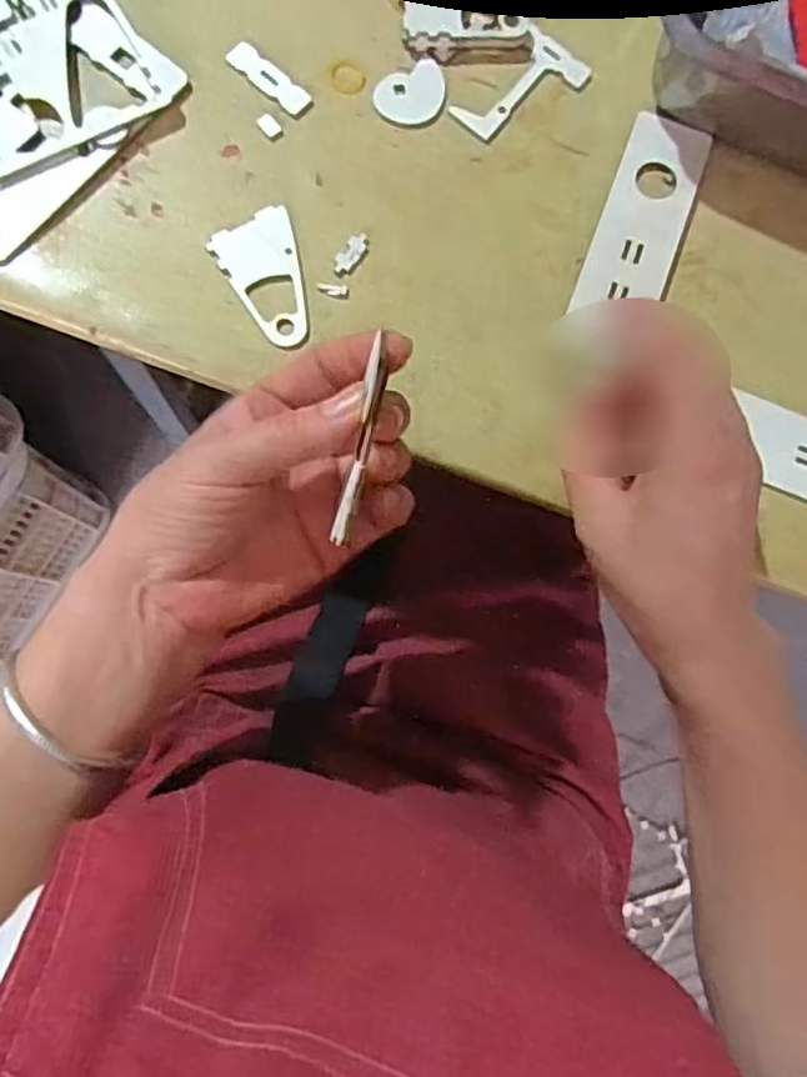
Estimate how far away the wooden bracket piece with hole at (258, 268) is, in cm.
37.5
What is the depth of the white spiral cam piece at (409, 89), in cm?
40.0
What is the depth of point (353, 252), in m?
0.38
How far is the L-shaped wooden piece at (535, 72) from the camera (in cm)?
41.1
